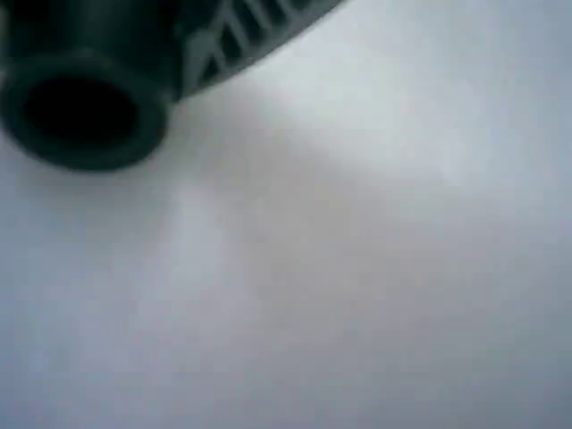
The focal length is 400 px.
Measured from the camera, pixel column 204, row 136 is 12.3 cm away.
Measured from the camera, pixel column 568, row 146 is 11.7 cm away.
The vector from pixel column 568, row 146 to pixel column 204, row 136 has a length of 10.6 cm.
